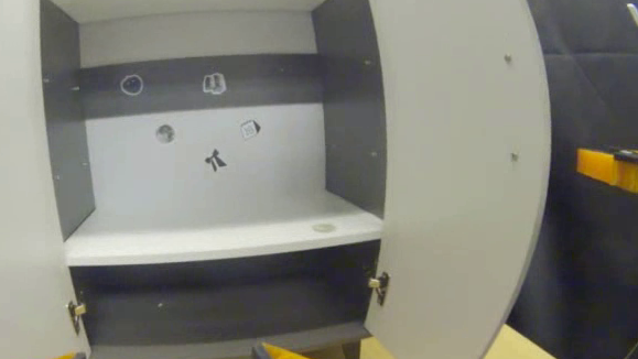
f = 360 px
Operator: Depth to the spot at <208, 127>, please.
Robot: Somewhere near 69.7 cm.
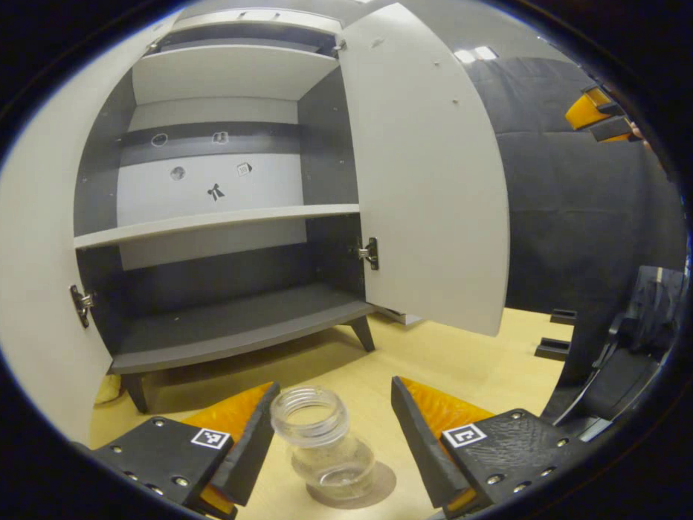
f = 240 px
Operator: Depth to the desk at <454, 357>, please.
Robot: Somewhere near 42.5 cm.
